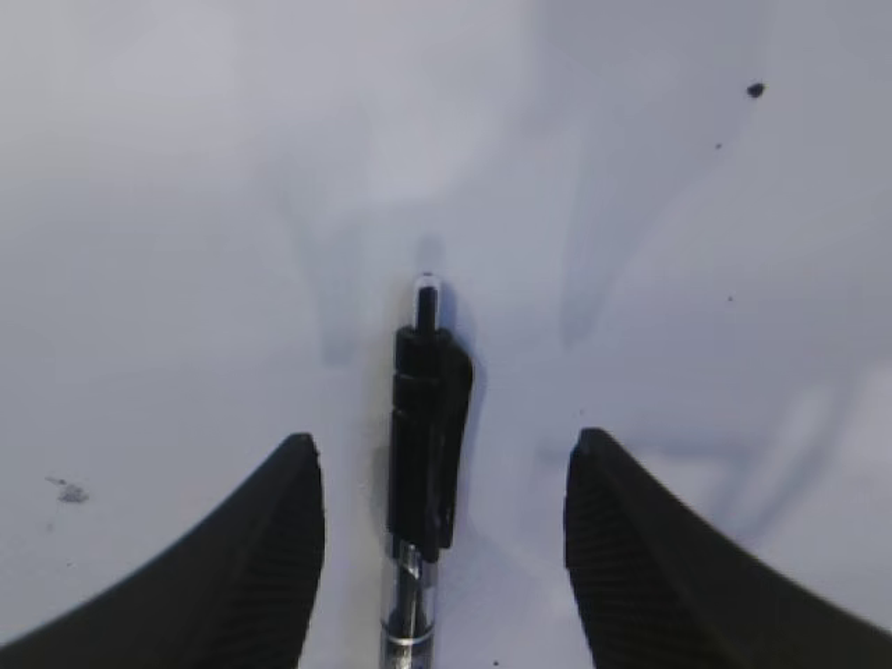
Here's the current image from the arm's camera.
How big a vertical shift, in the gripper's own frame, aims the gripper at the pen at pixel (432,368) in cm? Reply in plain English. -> Nudge it 0.8 centimeters up.
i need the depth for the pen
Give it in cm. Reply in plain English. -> It's about 13.2 centimeters away.
